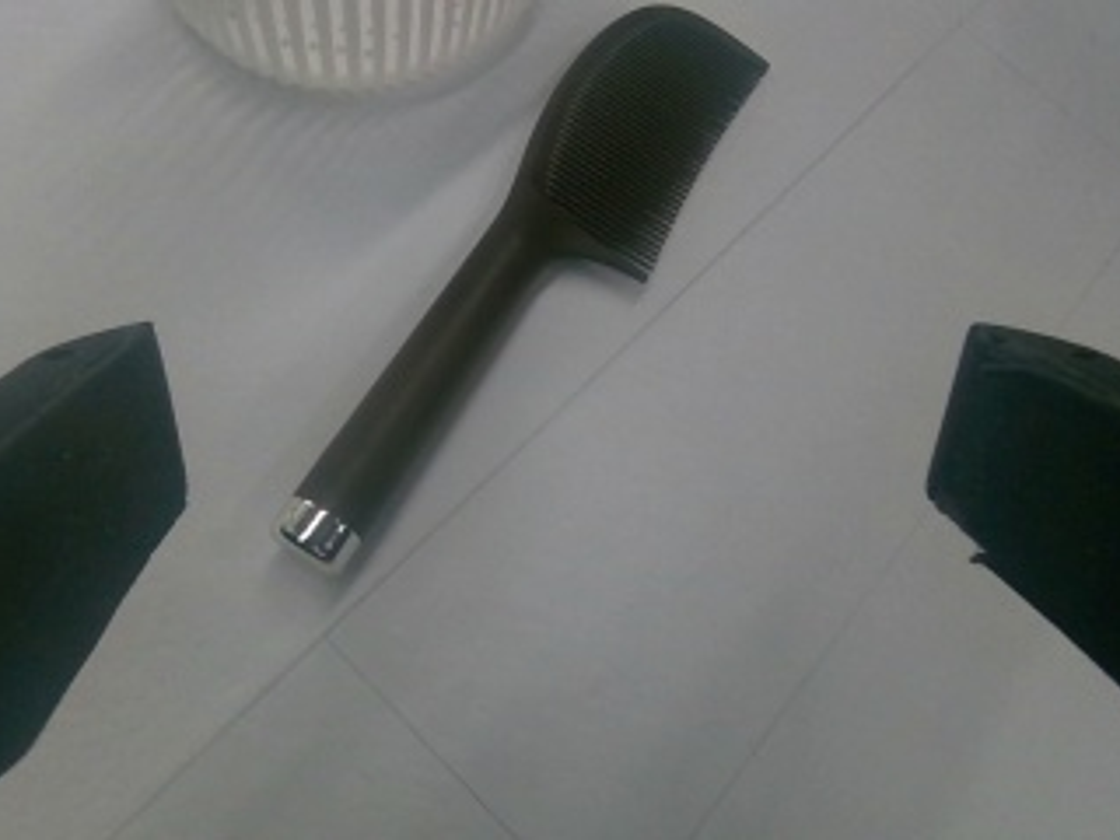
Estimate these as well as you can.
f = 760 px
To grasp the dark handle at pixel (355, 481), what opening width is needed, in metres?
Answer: 0.018 metres
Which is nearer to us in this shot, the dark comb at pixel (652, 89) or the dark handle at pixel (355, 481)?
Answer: The dark handle
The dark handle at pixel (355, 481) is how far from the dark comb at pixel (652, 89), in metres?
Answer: 0.154 metres
